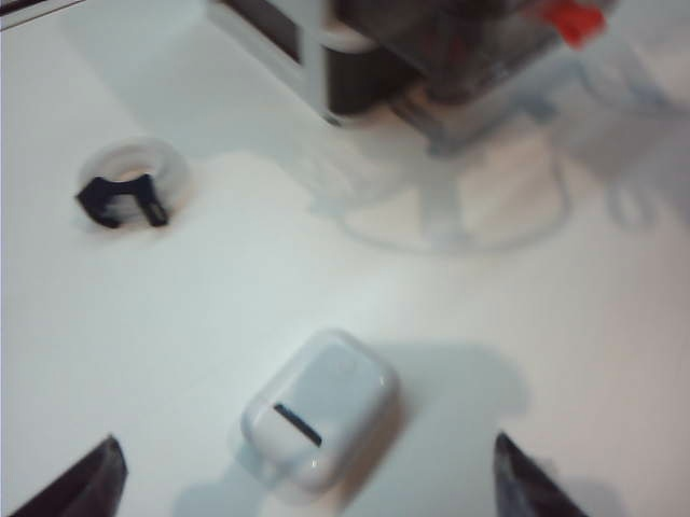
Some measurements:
**Who is nearer to the camera, the point at (189, 246) or the point at (478, 452)?**
The point at (478, 452).

**Taking depth into account, what's the distance between the point at (333, 222) and the point at (502, 225)?**
0.083 metres.

**Range to the point at (502, 225)?**
0.241 metres.

**Say how far the point at (189, 246) is from the point at (658, 393).**
0.213 metres.

**If you measured from the camera, how much farther would the point at (308, 120) be than the point at (333, 222)?**
0.040 metres.

**What depth would a depth sensor at the camera report for the point at (658, 393)?**
0.195 metres.

**Distance of the point at (417, 97) from the lens?**
0.293 metres.

**Measure how far the point at (308, 120) and the point at (417, 97) are from each other.**
0.067 metres.

